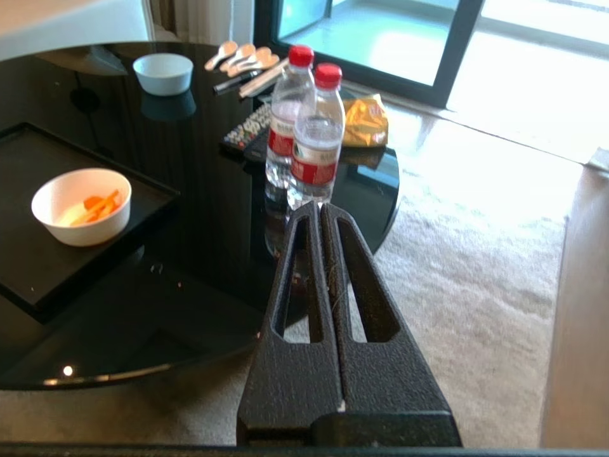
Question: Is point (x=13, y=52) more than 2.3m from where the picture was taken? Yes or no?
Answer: no

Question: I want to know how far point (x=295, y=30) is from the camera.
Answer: 2.101m

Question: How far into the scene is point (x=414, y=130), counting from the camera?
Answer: 1.733m

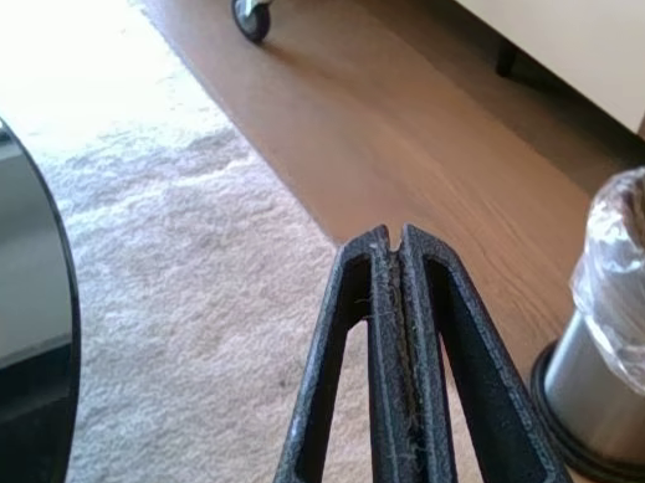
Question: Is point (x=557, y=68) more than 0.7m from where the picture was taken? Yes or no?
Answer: yes

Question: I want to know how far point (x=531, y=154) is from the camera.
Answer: 1.388m

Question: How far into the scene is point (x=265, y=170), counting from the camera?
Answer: 1.297m

